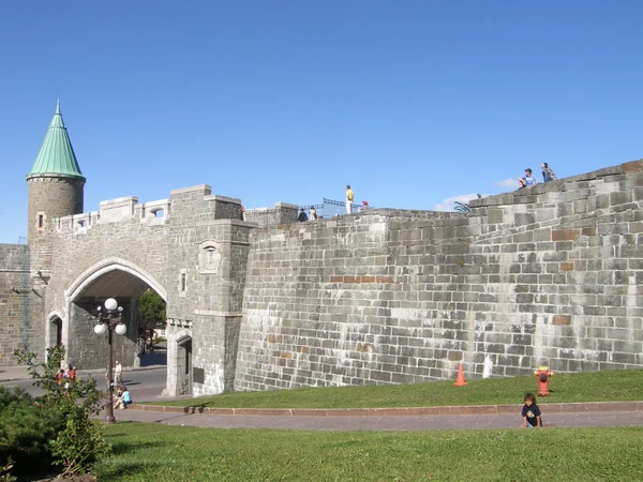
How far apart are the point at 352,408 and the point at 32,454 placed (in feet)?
21.7

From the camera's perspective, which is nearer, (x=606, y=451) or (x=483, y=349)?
(x=606, y=451)

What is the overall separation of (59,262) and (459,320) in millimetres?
24348

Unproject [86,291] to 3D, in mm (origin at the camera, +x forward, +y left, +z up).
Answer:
(32500, 11397, -2466)

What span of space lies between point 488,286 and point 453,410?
3.67 m

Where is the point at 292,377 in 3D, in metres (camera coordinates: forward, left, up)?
(19.83, 0.87, -4.04)

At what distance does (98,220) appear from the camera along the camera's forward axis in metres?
30.2

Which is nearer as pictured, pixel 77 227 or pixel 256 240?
pixel 256 240

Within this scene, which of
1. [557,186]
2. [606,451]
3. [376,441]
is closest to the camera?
[606,451]

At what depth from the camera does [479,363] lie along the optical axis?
1479 centimetres

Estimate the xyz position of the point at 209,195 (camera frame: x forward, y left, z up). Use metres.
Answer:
(22.88, 3.82, 1.55)

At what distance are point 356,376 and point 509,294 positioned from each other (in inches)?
207

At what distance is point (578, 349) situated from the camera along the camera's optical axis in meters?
13.0

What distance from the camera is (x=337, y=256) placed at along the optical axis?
19.0 meters

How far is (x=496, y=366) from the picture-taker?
14.5 meters

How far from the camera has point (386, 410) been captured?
42.7 feet

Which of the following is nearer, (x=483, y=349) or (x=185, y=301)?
(x=483, y=349)

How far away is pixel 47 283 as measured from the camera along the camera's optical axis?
3475 centimetres

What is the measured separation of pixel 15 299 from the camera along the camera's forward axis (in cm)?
3519

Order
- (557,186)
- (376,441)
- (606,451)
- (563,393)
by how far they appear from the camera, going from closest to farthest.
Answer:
(606,451) < (376,441) < (563,393) < (557,186)

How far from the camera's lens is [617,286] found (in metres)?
12.4

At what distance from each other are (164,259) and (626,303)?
1767cm

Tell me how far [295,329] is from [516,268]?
784 cm
